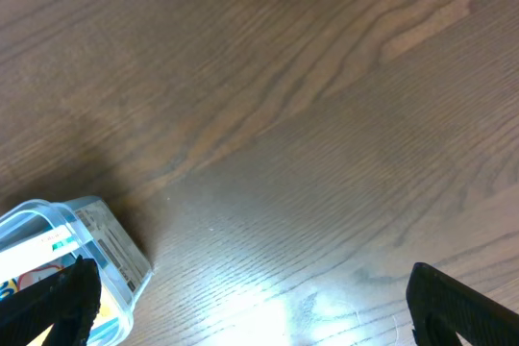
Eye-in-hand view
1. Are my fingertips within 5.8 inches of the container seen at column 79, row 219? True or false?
false
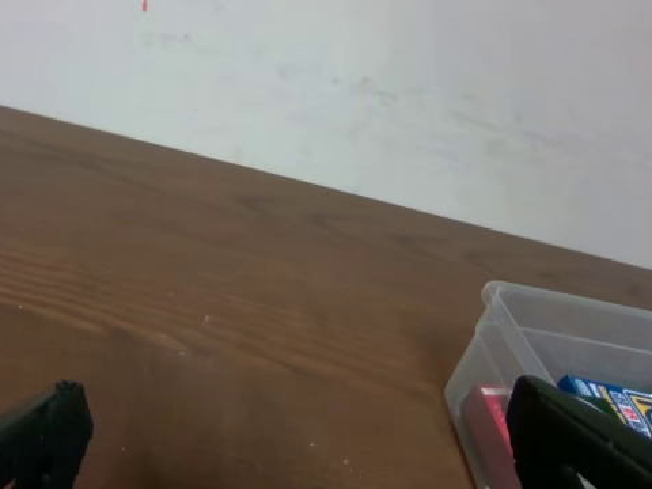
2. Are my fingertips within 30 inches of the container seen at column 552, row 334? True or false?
true
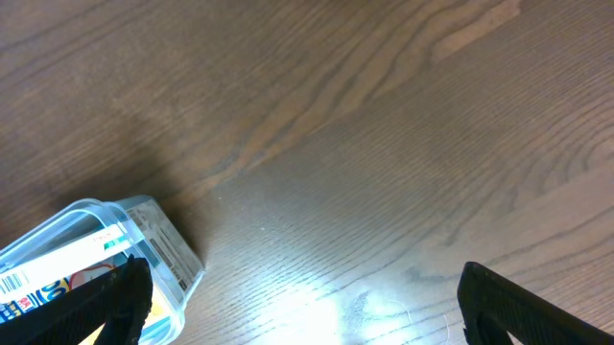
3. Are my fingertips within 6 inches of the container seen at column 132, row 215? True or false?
false
